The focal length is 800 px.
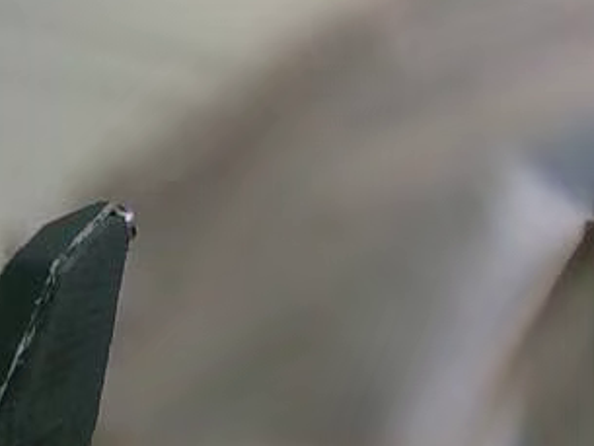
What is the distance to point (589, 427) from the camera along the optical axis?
0.321ft

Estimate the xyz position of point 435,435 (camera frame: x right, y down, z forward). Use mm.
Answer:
(17, 26, 102)

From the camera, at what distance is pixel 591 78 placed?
0.346 ft

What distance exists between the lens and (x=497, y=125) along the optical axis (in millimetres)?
117

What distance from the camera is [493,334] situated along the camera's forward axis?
10.5cm

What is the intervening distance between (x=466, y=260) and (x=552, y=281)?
1.2cm

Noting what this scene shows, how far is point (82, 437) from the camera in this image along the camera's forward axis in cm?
9.7

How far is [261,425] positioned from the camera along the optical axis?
0.351 feet

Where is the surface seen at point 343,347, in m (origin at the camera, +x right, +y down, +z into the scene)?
(0.006, 0.016, 0.107)

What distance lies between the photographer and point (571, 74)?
10.6 cm

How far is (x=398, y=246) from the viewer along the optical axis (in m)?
0.110

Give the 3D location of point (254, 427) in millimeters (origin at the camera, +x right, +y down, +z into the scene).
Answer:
(-6, 27, 107)

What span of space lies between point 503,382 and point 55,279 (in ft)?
0.185

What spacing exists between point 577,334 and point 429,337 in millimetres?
19

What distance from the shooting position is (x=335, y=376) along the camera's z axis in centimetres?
10.6
